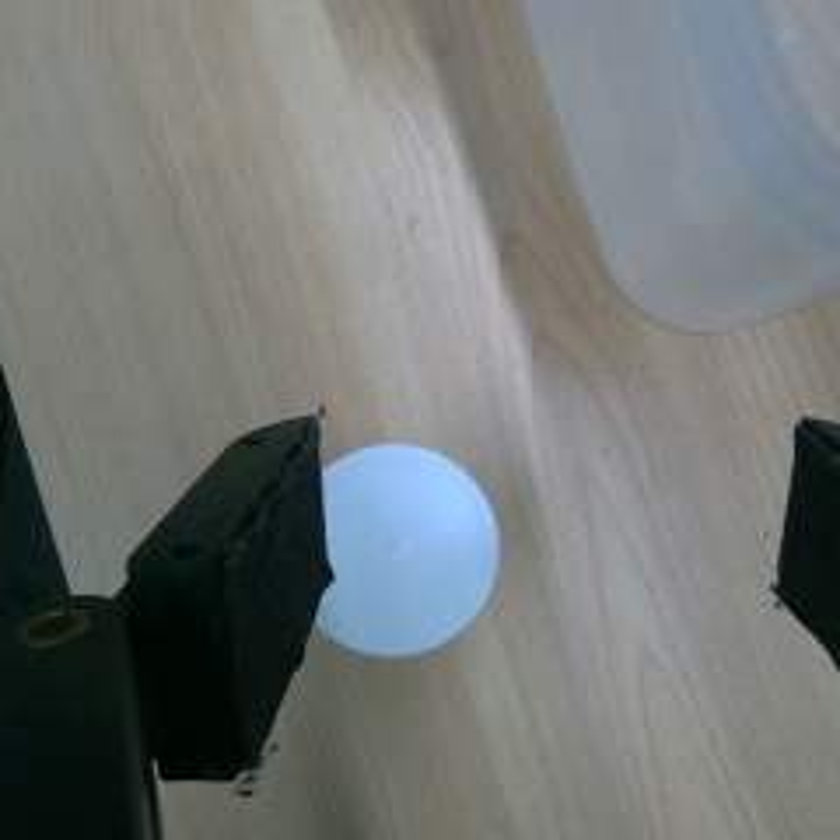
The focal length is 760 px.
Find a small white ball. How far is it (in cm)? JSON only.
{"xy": [404, 547], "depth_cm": 14.5}
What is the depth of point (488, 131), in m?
0.206
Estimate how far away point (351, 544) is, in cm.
14.5
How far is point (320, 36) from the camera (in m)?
0.204
